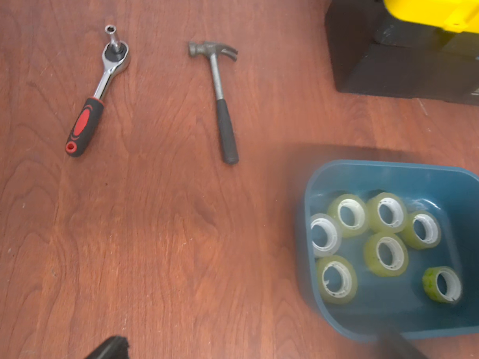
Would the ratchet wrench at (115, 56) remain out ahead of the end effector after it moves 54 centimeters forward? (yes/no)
no

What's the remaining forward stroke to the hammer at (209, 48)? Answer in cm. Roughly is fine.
The fingertips would draw even with the hammer at (209, 48) after a forward move of 34 centimeters.

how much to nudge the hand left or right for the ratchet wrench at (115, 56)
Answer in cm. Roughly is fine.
The left-right offset of the ratchet wrench at (115, 56) with respect to the end effector is 17 centimeters left.

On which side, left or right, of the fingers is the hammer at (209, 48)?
To line up with the hammer at (209, 48), the gripper must shift left.

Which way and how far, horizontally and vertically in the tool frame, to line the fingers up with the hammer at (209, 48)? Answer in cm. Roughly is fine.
In the gripper frame, pointing the fingers straight at the hammer at (209, 48) calls for a shift of 6 centimeters left and 9 centimeters up.

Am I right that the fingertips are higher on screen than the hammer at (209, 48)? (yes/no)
No.

